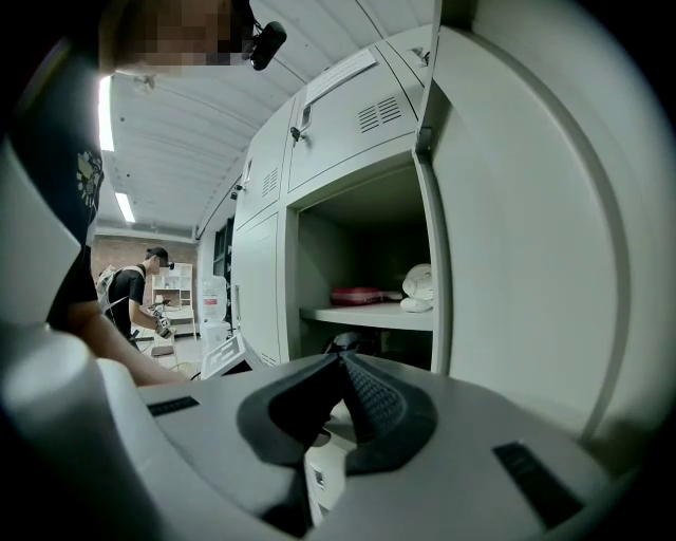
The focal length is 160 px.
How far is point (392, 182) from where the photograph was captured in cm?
22.5

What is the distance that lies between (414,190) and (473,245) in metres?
0.197

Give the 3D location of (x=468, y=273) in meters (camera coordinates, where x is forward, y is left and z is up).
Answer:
(0.112, -0.106, 0.000)

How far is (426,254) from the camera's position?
0.458 metres

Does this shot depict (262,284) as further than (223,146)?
No

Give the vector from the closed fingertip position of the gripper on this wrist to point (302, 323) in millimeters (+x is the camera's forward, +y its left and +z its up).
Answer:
(212, 71, -53)

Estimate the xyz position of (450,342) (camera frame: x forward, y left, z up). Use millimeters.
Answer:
(136, -112, -71)

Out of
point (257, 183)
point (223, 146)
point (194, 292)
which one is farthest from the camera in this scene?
point (194, 292)

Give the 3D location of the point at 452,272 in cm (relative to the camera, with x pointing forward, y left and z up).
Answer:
(13.9, -11.1, 0.1)

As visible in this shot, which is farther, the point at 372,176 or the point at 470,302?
the point at 372,176

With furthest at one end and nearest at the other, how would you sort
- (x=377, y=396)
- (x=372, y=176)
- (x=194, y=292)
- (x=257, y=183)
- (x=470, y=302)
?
(x=194, y=292) → (x=257, y=183) → (x=372, y=176) → (x=470, y=302) → (x=377, y=396)

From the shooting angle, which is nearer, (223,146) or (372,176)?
(372,176)

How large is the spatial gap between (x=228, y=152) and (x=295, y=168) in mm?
2314

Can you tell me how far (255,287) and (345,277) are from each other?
25.6 cm

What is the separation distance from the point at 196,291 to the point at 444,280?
5095mm

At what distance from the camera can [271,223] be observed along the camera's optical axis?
1.086ft

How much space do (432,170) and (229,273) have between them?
3372 mm

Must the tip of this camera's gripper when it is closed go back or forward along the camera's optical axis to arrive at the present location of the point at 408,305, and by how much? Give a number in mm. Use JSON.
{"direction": "forward", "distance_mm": 132}

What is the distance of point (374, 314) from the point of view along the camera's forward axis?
9.79 inches

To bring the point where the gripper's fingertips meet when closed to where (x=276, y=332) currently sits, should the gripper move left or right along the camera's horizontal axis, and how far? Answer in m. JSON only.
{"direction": "left", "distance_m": 0.124}

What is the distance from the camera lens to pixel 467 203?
10.0 centimetres

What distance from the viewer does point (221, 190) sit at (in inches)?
87.20

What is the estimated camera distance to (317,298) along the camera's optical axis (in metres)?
0.387

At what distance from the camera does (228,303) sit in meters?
1.651

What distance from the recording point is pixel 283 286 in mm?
291

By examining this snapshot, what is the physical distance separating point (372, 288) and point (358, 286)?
0.125 meters

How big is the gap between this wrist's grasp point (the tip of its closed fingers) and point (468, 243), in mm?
135
